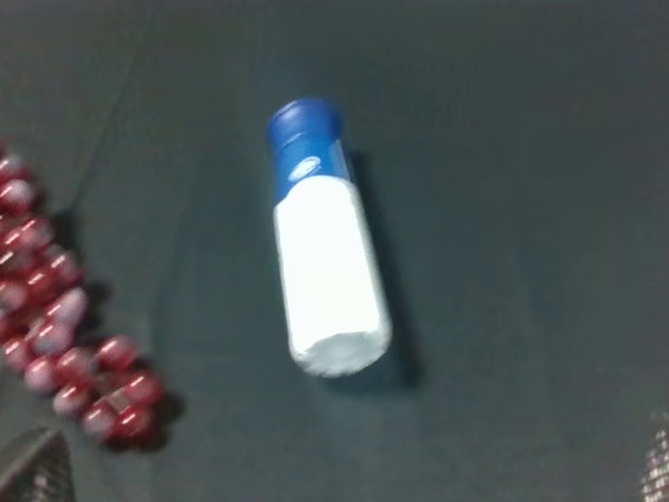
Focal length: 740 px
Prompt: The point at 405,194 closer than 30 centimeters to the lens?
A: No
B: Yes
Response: A: No

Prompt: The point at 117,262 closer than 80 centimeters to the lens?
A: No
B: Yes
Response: B: Yes

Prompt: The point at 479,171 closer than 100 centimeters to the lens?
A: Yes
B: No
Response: A: Yes

